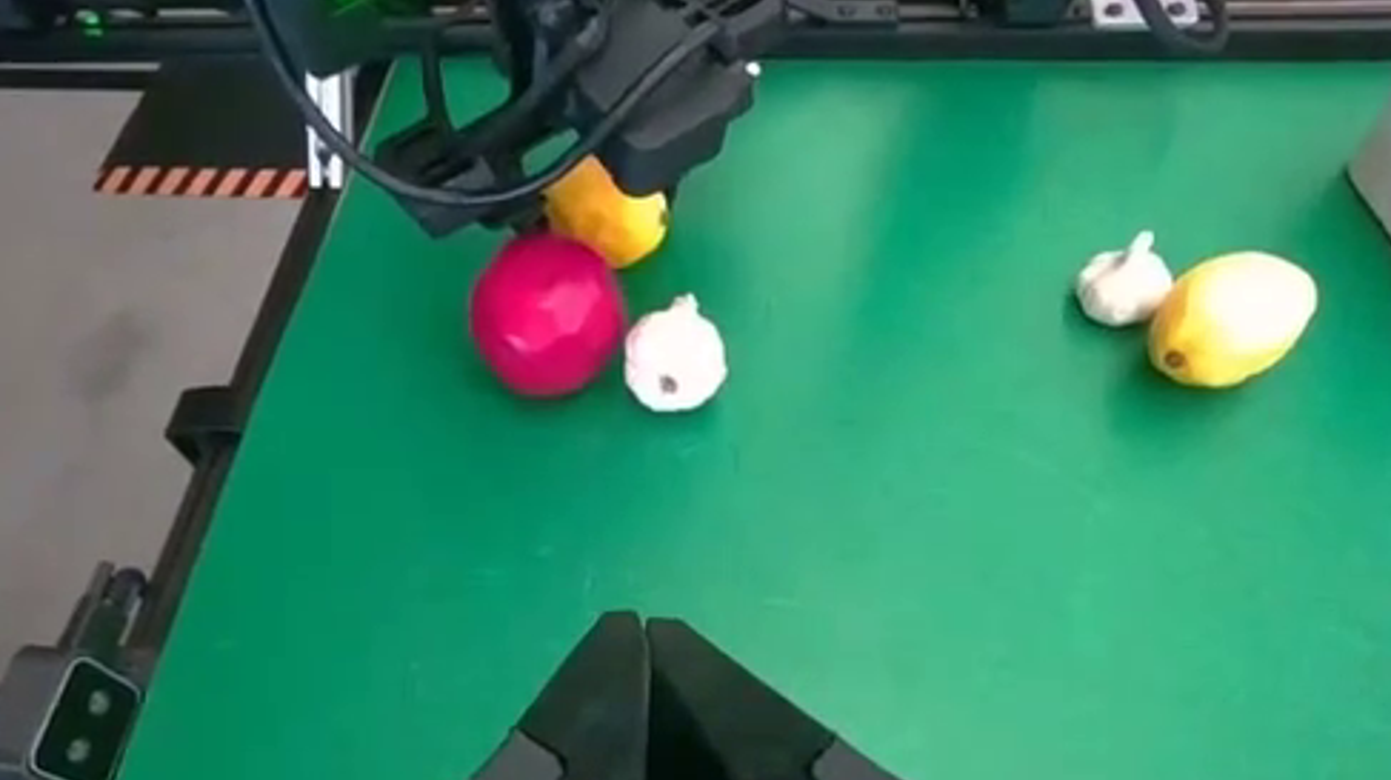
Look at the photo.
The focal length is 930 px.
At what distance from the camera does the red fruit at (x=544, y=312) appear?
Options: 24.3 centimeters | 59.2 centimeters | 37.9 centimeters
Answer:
37.9 centimeters
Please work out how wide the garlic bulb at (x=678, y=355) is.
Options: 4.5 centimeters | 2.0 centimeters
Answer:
4.5 centimeters
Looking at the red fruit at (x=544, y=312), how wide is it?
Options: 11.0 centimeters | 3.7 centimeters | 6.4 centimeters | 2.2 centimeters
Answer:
6.4 centimeters
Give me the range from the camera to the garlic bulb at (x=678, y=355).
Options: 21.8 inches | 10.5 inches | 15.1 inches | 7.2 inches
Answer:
15.1 inches
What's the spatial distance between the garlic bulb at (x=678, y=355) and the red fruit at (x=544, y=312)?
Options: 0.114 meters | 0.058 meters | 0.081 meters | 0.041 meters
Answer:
0.058 meters
